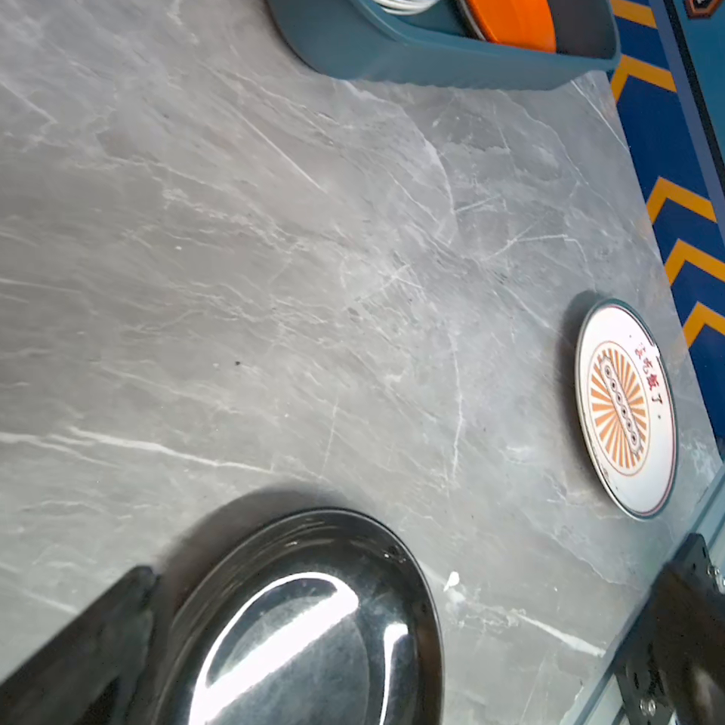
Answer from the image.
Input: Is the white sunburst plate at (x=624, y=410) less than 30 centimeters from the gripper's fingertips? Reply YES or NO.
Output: NO
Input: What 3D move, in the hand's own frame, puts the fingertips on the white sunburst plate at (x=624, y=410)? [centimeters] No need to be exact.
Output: right 20 centimeters; down 20 centimeters; forward 31 centimeters
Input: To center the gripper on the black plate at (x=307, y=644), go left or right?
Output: left
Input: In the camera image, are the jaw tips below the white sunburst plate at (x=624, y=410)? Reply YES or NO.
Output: YES
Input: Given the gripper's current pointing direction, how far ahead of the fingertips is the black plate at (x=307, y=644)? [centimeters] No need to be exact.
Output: ~8 centimeters
